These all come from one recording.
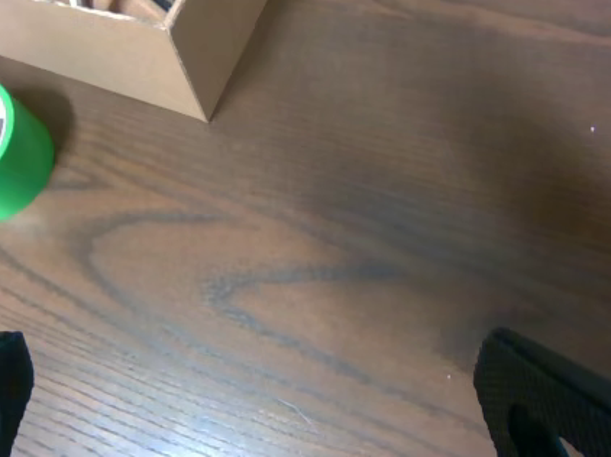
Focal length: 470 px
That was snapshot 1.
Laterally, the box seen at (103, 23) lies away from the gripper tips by 7.8 centimetres to the left.
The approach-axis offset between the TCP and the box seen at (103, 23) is 18.8 centimetres.
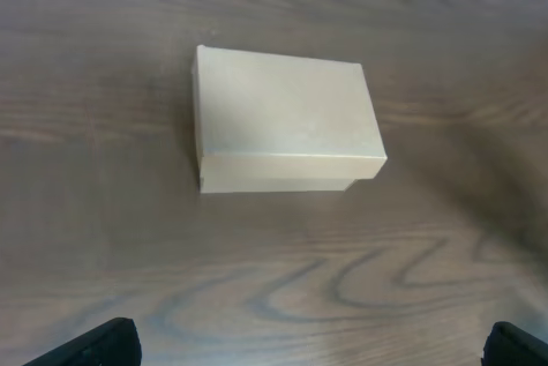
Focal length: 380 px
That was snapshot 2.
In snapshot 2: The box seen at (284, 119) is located 35.8 centimetres from the end effector's fingertips.
